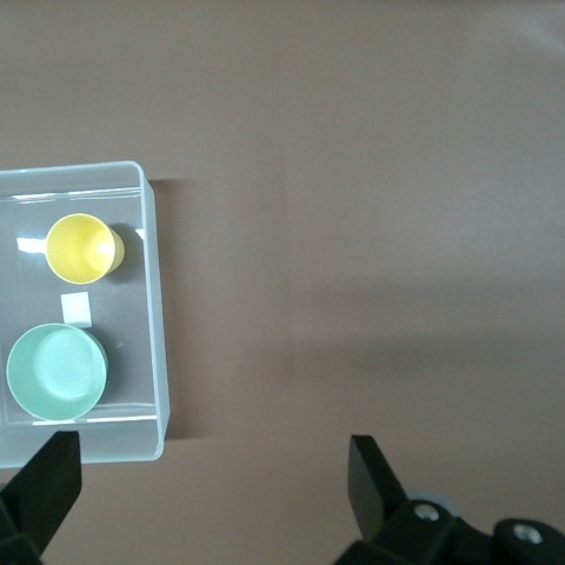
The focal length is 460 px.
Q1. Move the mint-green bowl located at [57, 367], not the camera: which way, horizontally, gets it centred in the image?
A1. right

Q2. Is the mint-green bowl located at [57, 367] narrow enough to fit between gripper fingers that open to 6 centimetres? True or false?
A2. false

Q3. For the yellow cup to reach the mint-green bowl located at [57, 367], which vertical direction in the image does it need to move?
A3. down

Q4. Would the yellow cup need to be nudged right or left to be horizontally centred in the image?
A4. right

